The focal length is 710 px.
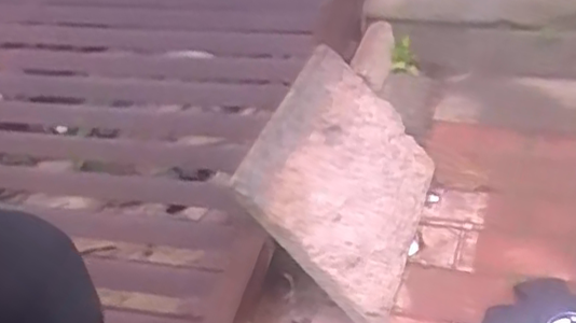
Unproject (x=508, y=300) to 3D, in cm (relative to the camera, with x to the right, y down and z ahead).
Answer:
(32.1, 20.3, 100.6)

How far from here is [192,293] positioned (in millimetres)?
903

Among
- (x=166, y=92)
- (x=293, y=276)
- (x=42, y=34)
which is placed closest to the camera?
(x=293, y=276)

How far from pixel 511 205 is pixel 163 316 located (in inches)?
23.51

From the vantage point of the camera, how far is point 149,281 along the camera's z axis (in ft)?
3.108

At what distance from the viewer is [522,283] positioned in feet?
3.375

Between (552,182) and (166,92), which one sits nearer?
(552,182)

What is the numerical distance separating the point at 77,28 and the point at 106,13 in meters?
0.074

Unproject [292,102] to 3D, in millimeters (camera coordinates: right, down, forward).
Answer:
(7, -83, 1017)

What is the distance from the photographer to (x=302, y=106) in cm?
103.3

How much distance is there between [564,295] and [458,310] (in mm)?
156

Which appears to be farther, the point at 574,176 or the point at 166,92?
the point at 166,92

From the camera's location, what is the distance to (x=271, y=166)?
911 millimetres

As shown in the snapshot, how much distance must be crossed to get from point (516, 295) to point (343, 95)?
395 mm

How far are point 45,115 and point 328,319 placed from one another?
24.44 inches

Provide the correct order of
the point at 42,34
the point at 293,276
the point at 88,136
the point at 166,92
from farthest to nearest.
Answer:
the point at 42,34 > the point at 166,92 > the point at 88,136 > the point at 293,276

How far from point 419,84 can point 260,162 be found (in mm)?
595

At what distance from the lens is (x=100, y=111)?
4.110 ft

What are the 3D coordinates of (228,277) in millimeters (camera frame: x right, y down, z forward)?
(-74, 144, 890)

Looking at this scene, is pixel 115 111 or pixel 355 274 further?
pixel 115 111

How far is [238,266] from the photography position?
89.4 cm

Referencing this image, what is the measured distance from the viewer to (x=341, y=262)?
0.937 meters

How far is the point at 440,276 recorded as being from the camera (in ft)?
3.475
